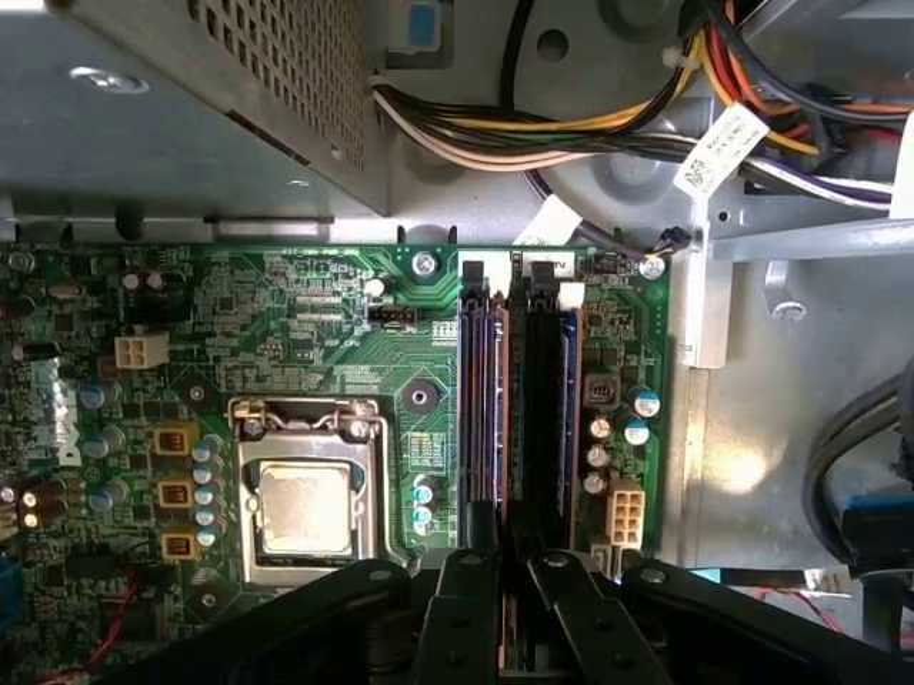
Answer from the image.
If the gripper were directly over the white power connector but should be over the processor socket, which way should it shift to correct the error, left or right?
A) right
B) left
B) left
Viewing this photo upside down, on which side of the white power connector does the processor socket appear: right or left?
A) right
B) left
A) right
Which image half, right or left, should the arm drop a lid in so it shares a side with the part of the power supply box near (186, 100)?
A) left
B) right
A) left
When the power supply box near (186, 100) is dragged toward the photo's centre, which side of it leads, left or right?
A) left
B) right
B) right
